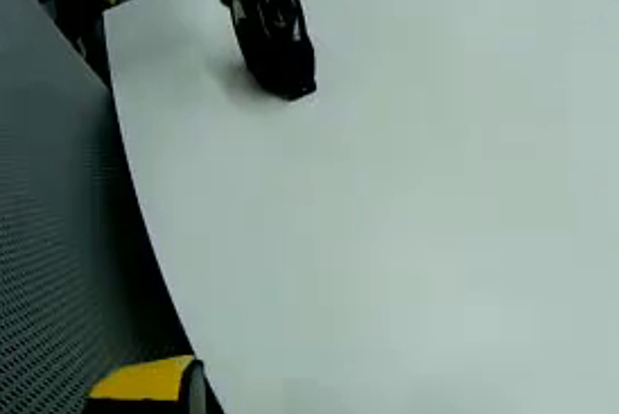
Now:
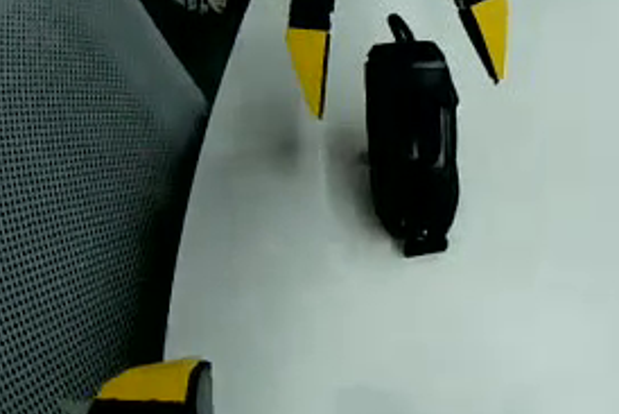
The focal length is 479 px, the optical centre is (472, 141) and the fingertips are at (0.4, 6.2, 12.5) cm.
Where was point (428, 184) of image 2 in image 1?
[290, 54]
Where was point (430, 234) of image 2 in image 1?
[299, 82]
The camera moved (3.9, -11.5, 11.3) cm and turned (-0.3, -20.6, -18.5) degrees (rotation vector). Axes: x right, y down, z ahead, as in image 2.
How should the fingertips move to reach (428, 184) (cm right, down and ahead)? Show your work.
In image 1: (290, 54)
Lens distortion: too large to triangulate
Depth ≈ 24.1 cm
Right of the camera = (x - centre x) * depth / focal length = (428 - 472) * 24.1 / 479 = -2.2 cm
Down from the camera = (y - centre y) * depth / focal length = (184 - 141) * 24.1 / 479 = 2.2 cm
From the fingertips = (right, down, depth) - fingertips = (-2.2, 2.2, 24.1) - (0.4, 6.2, 12.5) = (-2.6, -4.0, 11.6) cm
Between the fingers? no
